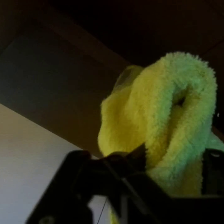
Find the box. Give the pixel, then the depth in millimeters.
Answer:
(52, 84), 393 millimeters

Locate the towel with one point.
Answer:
(177, 124)

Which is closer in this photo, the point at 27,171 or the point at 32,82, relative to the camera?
the point at 32,82

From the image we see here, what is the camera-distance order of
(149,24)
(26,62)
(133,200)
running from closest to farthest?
(133,200) → (26,62) → (149,24)

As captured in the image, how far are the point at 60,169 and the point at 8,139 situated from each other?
1.407 meters

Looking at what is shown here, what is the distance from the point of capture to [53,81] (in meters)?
0.392

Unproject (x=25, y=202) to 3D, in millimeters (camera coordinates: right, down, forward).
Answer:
(-491, 518, 1350)

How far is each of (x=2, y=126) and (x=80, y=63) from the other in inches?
46.41

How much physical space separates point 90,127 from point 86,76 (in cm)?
9.1

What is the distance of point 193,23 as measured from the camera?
1.370 ft

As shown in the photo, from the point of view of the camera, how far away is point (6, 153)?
4.467ft

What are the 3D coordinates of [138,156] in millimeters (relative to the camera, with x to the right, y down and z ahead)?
(15, 25, 127)

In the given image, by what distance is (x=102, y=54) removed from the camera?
0.396 metres

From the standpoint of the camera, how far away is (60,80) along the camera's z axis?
15.45 inches

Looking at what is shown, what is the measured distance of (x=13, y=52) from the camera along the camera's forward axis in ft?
1.224

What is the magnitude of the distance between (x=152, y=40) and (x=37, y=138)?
1.199 meters

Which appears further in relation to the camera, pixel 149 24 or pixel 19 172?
pixel 19 172

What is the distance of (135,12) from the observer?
17.03 inches

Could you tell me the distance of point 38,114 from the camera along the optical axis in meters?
0.400
